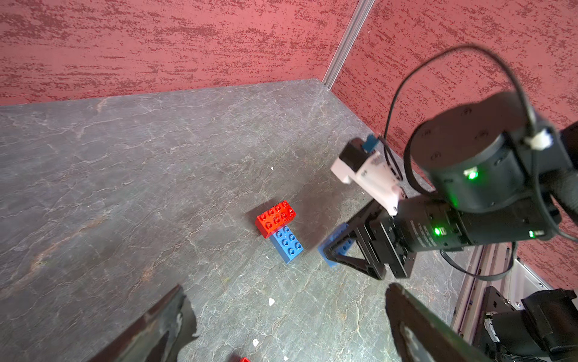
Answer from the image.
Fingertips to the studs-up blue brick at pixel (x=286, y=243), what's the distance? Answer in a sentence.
Distance is 24.1 cm.

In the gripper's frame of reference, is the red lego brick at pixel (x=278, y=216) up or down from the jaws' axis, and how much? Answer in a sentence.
Move 11.3 cm down.

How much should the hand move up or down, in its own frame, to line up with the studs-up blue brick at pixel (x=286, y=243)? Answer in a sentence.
It's 14.8 cm down.

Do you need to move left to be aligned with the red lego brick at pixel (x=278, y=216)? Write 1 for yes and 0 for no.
1

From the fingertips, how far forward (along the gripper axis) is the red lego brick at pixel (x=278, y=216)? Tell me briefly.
The red lego brick at pixel (x=278, y=216): 20.9 cm.

